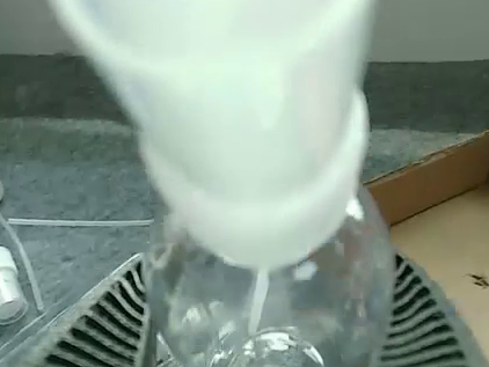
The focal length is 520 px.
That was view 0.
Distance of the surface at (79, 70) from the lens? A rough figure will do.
~19 inches
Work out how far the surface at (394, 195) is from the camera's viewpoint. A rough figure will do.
~12 inches
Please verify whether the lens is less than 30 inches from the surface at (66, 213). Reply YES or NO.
YES
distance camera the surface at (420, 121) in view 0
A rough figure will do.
~16 inches
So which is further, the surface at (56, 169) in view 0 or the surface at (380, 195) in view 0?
the surface at (56, 169) in view 0
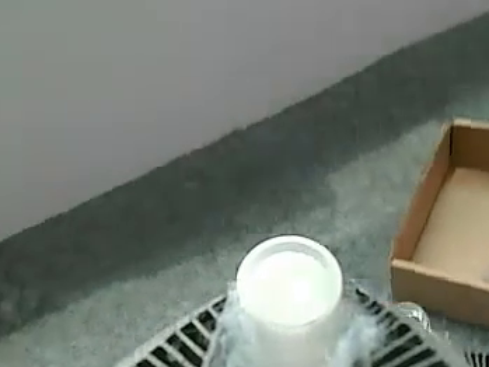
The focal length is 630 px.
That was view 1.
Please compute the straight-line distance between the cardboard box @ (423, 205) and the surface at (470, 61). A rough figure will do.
~8 inches
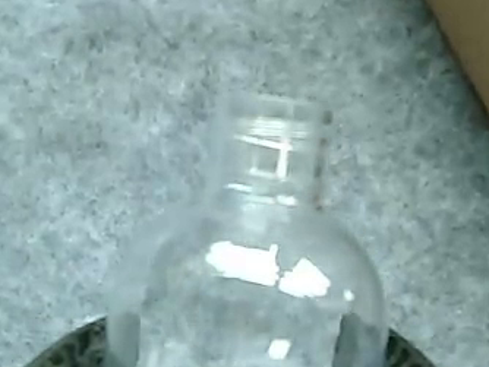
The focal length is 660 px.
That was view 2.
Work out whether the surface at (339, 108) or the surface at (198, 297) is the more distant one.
the surface at (339, 108)
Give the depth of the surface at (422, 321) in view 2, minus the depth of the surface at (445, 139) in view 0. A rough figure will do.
-9 inches
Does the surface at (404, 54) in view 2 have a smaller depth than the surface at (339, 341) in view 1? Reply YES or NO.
NO
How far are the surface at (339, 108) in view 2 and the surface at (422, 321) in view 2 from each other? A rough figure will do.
~2 inches
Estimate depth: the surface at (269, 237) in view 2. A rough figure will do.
~5 inches
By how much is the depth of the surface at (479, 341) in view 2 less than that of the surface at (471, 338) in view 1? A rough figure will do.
10 inches
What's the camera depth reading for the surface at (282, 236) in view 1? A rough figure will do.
~19 inches
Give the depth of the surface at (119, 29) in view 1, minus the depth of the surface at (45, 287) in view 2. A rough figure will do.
14 inches
